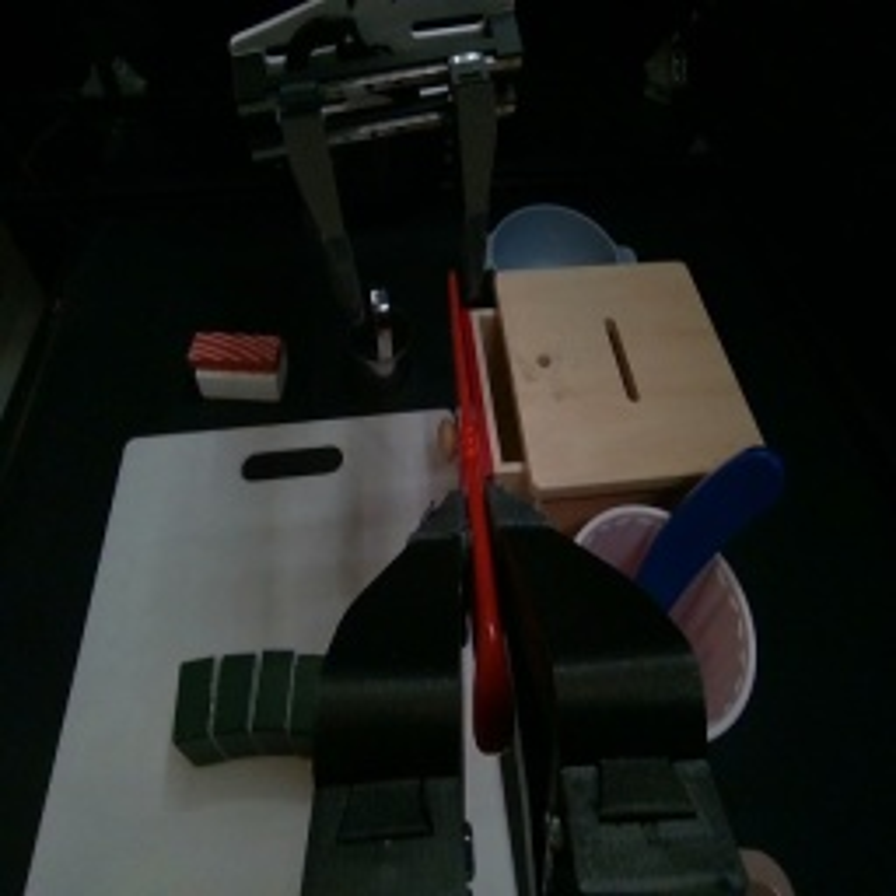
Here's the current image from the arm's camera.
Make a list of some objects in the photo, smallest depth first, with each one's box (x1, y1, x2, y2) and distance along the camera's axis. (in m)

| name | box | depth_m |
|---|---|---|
| blue plastic utensil | [637, 444, 784, 609] | 0.278 |
| white cup | [574, 504, 756, 738] | 0.306 |
| green block | [252, 651, 294, 756] | 0.319 |
| green block | [172, 658, 224, 766] | 0.322 |
| green block | [214, 654, 259, 760] | 0.326 |
| wooden box | [472, 262, 763, 536] | 0.357 |
| white cutting board | [28, 410, 514, 896] | 0.402 |
| red and white block | [189, 332, 287, 402] | 0.455 |
| light blue bowl | [486, 203, 637, 270] | 0.526 |

